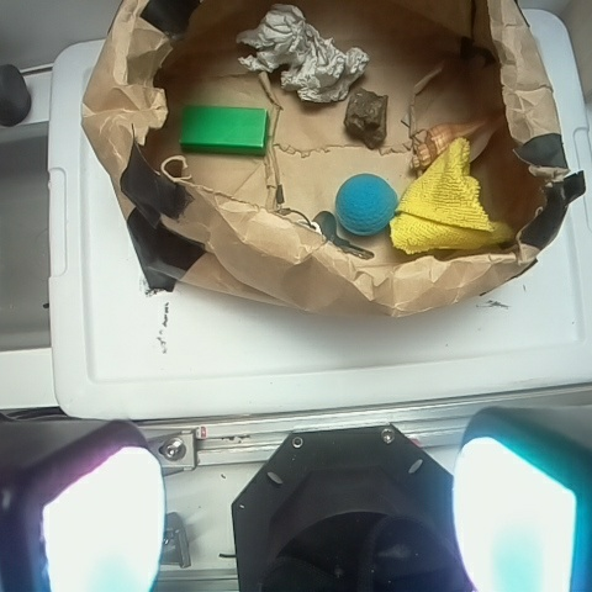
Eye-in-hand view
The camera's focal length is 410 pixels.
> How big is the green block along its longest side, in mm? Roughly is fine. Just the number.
65
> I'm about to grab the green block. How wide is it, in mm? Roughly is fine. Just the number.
34
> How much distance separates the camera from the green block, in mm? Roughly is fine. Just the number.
294
